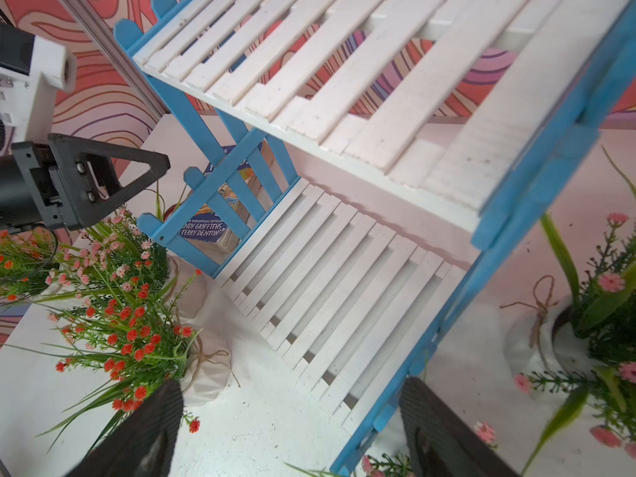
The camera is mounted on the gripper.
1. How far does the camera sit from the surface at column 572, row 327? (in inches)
9.5
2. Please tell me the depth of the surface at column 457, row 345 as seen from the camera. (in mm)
317
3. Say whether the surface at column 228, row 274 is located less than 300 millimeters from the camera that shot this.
no
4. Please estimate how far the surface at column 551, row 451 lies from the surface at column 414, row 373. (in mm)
197
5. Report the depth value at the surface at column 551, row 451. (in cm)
26.5
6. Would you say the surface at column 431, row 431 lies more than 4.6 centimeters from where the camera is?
yes
